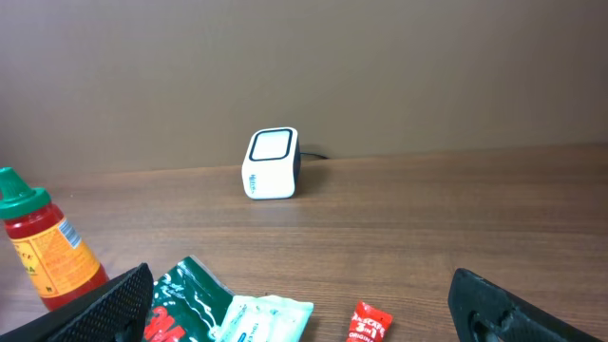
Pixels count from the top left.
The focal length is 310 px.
Question: How far is the sauce bottle laterally from where the fingertips are? No need to be exact.
Answer: 10 inches left

Question: Distance from the jaw tips to the sauce bottle along the approach axis? No need to be exact.
Answer: 7 inches

